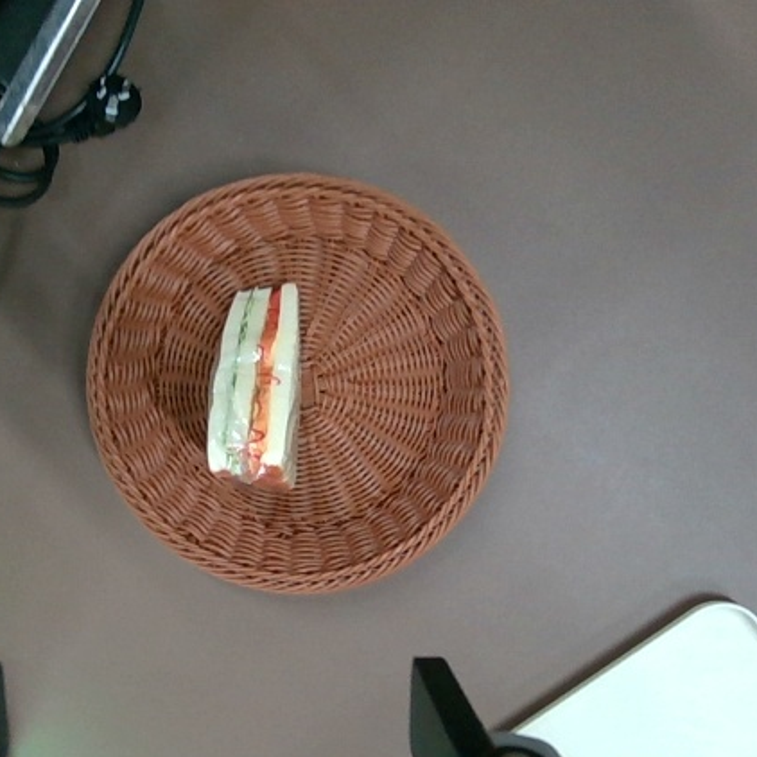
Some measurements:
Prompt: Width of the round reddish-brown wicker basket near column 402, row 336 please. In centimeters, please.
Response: 29.2

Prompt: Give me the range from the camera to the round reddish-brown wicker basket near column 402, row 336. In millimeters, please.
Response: 511

